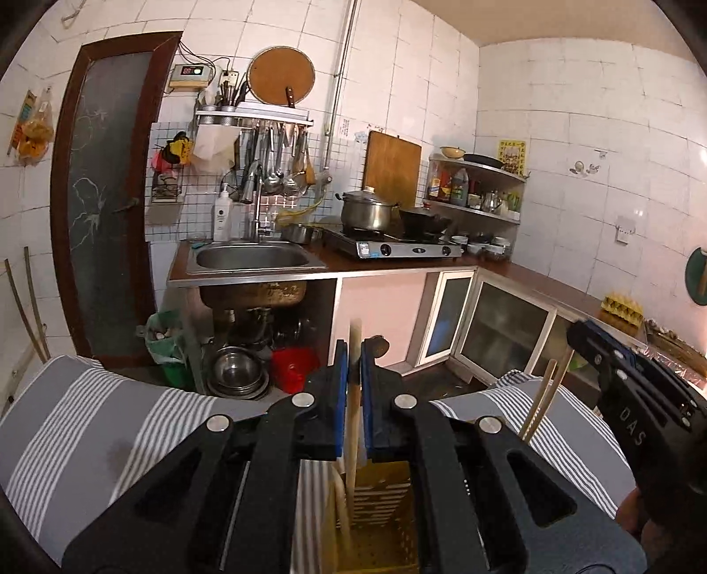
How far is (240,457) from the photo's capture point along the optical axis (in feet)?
0.198

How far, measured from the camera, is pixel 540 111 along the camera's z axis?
137.0cm

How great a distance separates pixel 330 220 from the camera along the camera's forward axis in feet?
4.939

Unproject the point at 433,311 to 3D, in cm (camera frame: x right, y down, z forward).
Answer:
(42.8, 16.0, 140.4)

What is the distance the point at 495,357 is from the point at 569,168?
138.2cm

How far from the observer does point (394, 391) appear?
8.6cm

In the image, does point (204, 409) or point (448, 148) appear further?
point (448, 148)

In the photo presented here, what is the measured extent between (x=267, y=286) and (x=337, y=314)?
0.991 feet

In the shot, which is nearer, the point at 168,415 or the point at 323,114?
the point at 168,415

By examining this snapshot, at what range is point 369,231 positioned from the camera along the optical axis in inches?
49.49

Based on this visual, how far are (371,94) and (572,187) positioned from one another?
1.452 metres

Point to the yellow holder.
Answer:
[376, 521]

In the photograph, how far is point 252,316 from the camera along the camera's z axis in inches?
50.44

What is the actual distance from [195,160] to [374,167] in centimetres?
101.7

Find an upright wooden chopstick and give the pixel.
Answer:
(352,437)

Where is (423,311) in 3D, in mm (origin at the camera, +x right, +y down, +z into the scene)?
(376, 162, 1429)

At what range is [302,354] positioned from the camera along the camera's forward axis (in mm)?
1239

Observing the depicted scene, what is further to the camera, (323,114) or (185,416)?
(323,114)

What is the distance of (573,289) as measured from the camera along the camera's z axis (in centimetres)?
133.6
